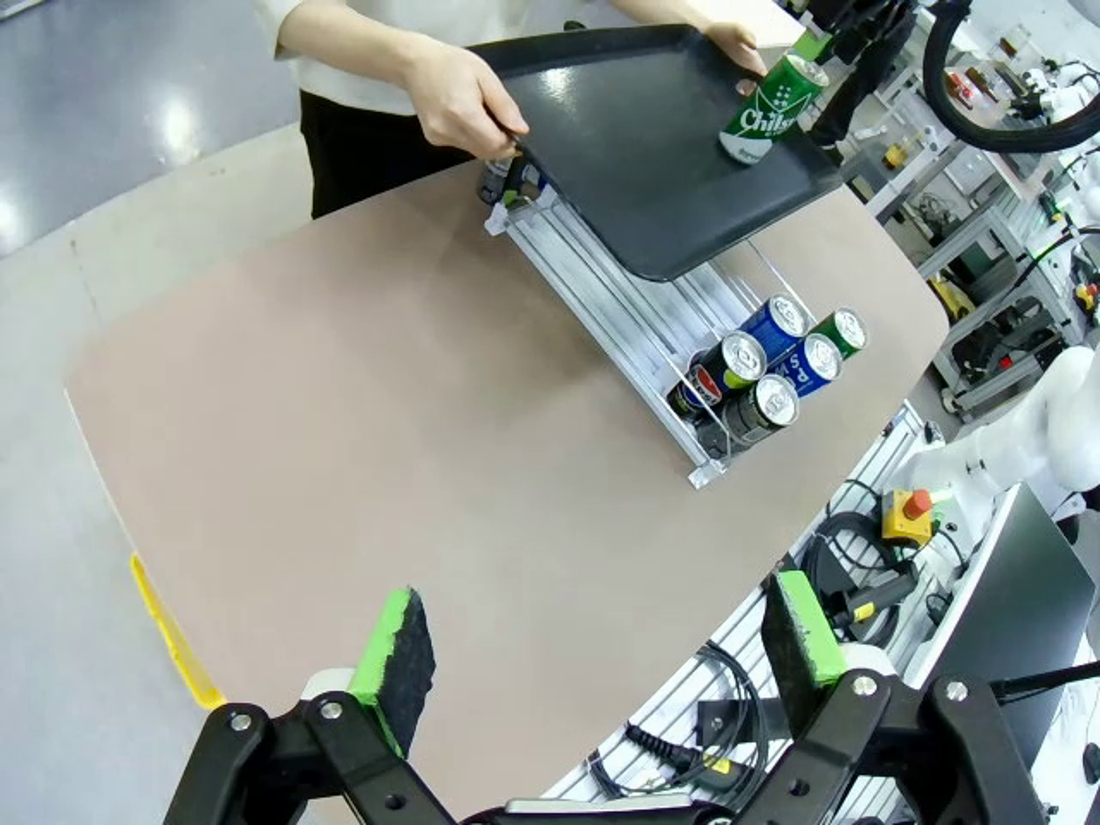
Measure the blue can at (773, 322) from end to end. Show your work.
Physical span: about 5.0 cm
Edge pixels: (759, 306), (792, 344)
Span in the image = sqrt((792 - 759)^2 + (344 - 306)^2) = 50 px
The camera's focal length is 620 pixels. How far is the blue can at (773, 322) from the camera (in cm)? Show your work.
Distance = focal length * physical span / span in the image = 620 * 5.0 / 50 = 62.0 cm
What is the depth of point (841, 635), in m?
0.772
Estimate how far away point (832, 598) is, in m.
0.812
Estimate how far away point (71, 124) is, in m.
1.480
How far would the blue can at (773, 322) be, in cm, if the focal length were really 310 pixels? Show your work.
Distance = focal length * physical span / span in the image = 310 * 5.0 / 50 = 31.0 cm
